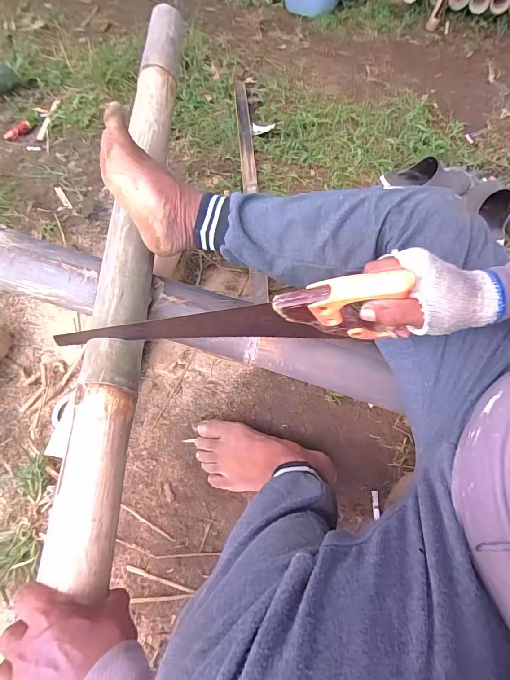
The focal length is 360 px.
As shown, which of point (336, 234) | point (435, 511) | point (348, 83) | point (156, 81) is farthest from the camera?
point (348, 83)

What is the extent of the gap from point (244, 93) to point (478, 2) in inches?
40.12

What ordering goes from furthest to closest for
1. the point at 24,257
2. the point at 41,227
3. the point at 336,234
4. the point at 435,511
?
1. the point at 41,227
2. the point at 24,257
3. the point at 336,234
4. the point at 435,511

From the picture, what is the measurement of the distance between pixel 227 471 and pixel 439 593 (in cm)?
36.0

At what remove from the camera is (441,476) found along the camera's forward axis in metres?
0.347

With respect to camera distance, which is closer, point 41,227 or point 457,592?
point 457,592

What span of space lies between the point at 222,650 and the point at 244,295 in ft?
2.026

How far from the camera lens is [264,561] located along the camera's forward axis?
0.264 m

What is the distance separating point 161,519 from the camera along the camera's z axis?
54.8 cm

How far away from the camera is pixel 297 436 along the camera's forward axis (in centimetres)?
61.5

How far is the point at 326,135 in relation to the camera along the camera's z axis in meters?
1.040

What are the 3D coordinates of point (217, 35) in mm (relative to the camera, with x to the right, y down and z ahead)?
(-128, -1048, 1228)

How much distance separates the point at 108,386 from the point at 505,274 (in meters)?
0.452

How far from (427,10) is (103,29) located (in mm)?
1214

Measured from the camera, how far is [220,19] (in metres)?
1.284

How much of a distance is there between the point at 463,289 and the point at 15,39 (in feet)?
5.769

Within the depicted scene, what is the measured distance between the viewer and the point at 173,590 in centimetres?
50.4

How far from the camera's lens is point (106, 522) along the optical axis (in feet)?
1.313

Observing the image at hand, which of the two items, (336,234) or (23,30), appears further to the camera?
(23,30)

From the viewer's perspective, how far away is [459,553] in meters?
0.272

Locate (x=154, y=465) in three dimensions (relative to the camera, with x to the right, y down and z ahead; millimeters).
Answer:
(-159, 200, 588)

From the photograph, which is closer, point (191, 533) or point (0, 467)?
point (191, 533)

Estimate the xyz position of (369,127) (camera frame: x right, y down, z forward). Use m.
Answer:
(0.353, -0.654, 1.078)
